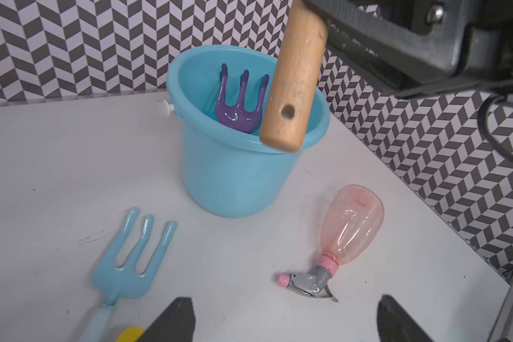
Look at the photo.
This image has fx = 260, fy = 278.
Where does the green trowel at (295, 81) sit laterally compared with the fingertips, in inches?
0.6 in to the right
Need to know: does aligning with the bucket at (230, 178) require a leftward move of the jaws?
Yes
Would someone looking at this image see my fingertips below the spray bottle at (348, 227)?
Yes
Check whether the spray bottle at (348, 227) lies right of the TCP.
Yes
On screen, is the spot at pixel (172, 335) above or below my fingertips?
Below
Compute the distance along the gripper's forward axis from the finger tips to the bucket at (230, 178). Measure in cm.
23.4 cm
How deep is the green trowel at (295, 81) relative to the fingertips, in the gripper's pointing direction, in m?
0.072 m
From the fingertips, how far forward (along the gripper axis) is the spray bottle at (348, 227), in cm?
24.5 cm
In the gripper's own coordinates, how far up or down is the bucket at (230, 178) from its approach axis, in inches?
4.0 in down
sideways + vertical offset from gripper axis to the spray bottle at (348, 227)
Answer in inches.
4.9 in to the right; 7.5 in down
